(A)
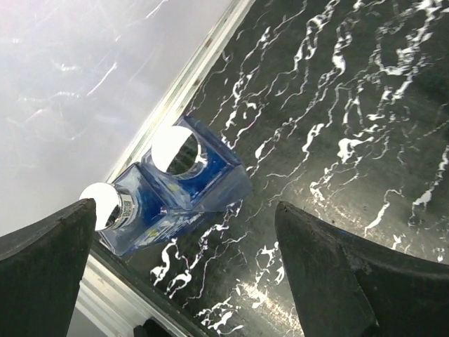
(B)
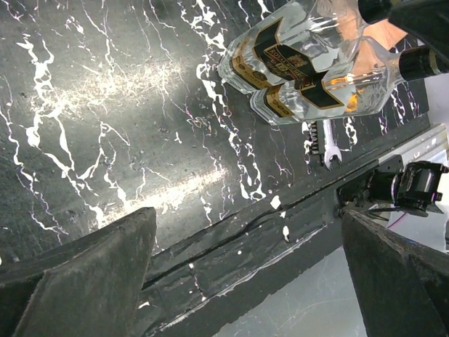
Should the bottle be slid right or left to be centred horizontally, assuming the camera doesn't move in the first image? right
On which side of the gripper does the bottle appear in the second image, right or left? right
